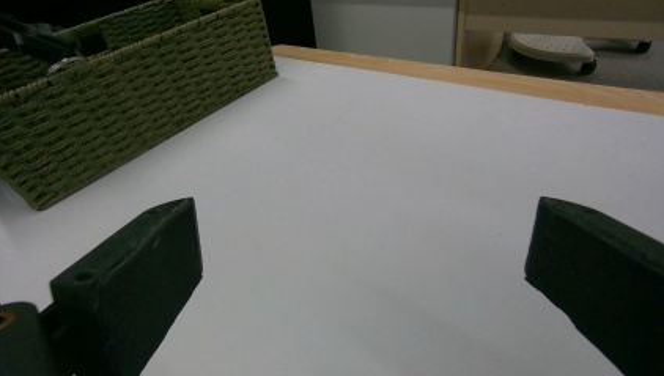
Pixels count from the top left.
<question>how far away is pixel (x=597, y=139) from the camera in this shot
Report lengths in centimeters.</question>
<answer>Approx. 32.2cm.</answer>
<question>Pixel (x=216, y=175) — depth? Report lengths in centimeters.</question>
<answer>Approx. 37.7cm.</answer>
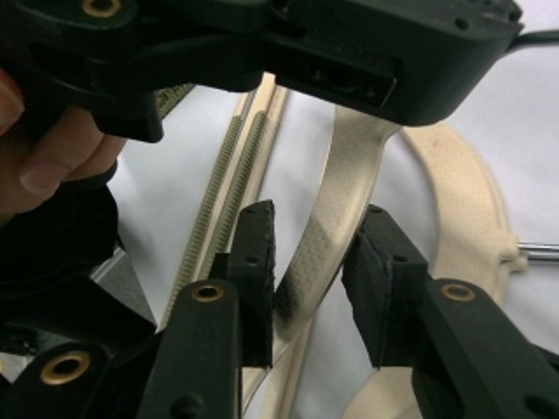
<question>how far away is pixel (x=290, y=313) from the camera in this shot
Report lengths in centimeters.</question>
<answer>Approx. 10.5cm.</answer>
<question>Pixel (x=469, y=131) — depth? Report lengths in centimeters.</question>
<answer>Approx. 15.5cm.</answer>
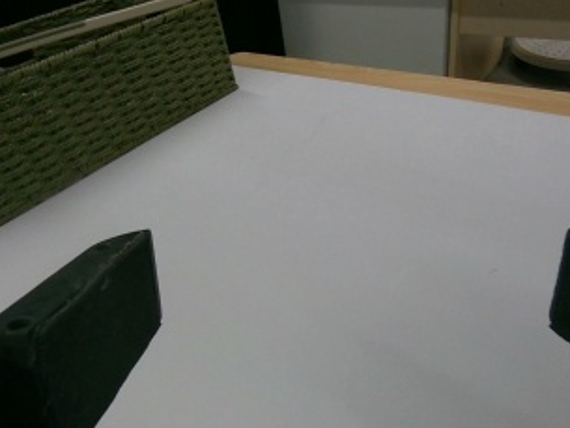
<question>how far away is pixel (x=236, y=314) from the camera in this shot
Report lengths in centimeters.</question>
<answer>Approx. 27.3cm.</answer>
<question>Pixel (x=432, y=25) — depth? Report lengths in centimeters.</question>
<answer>Approx. 138.9cm.</answer>
